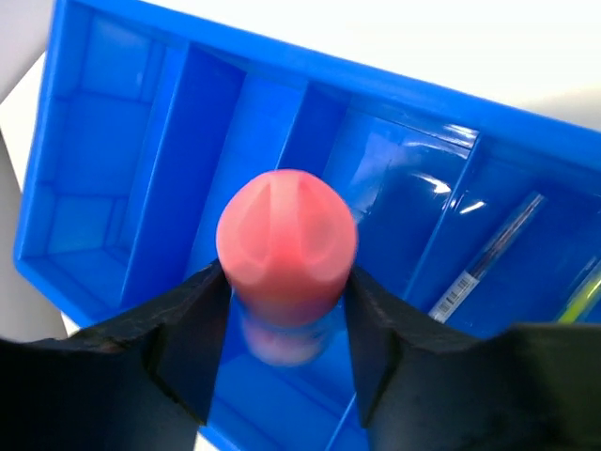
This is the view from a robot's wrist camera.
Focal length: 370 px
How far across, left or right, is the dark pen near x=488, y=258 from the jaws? It comes to 10.5 centimetres right.
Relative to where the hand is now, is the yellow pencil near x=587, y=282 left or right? The answer is right.
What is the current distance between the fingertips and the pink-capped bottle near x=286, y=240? Distance is 4.5 centimetres.
